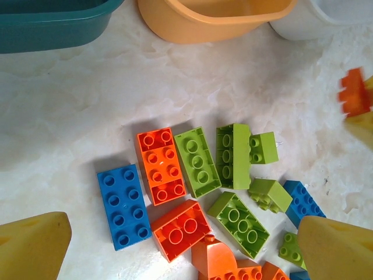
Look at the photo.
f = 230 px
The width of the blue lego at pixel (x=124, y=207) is 3.1cm.
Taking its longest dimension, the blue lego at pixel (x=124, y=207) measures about 6.3cm.
